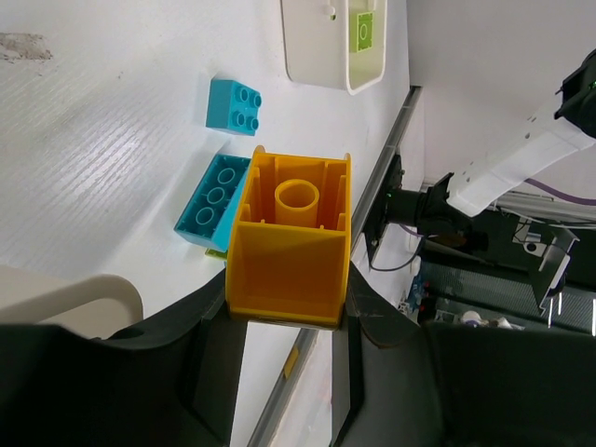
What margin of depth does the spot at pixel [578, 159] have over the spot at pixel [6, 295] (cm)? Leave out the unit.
65.6
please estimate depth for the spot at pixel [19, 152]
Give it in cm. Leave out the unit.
15.3
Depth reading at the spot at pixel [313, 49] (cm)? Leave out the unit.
29.5
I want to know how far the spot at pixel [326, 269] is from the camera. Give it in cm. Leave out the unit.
10.7
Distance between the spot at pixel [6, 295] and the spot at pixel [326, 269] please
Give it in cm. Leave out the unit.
7.9
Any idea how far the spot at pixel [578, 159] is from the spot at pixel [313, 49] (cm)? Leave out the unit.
71.5
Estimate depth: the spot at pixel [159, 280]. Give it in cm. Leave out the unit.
23.6
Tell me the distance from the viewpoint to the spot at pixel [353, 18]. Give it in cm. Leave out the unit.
32.1
